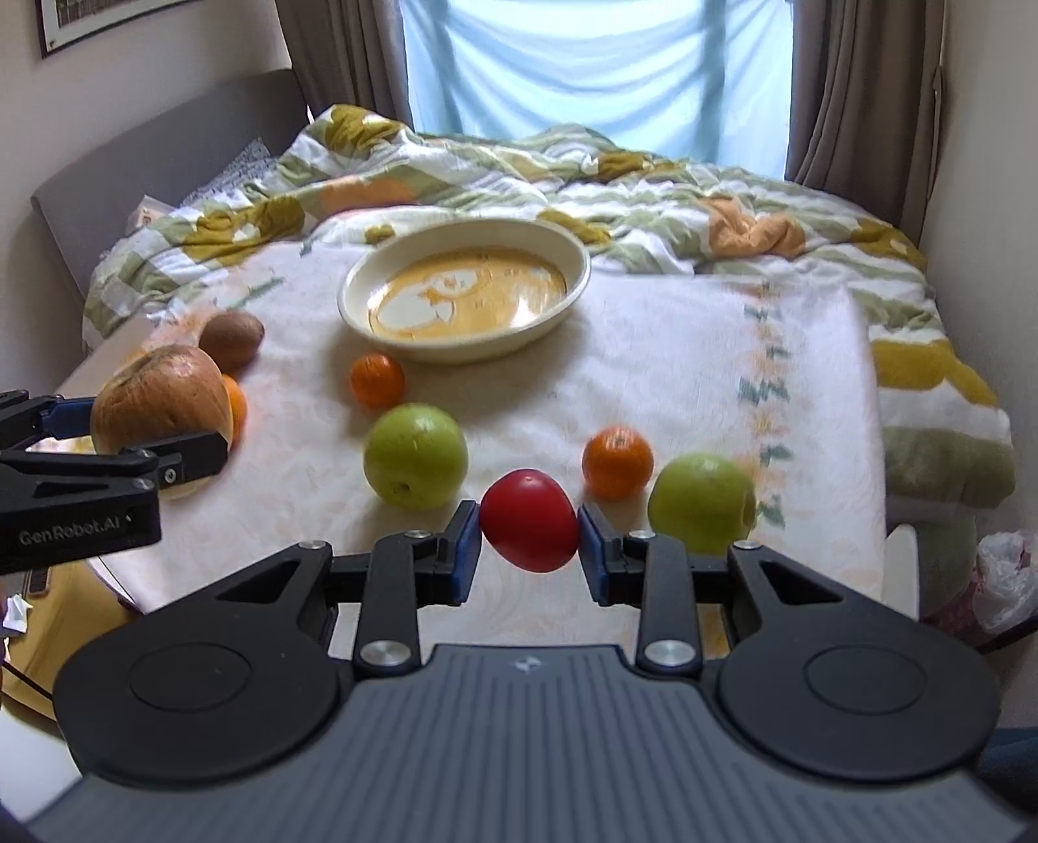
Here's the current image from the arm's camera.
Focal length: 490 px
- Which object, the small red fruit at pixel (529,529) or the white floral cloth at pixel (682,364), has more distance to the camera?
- The white floral cloth.
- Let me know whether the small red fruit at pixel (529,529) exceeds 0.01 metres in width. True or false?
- True.
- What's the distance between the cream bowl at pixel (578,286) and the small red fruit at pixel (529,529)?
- Roughly 0.233 metres.
